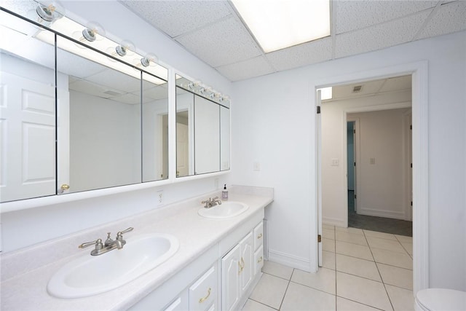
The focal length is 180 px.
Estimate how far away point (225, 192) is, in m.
2.080
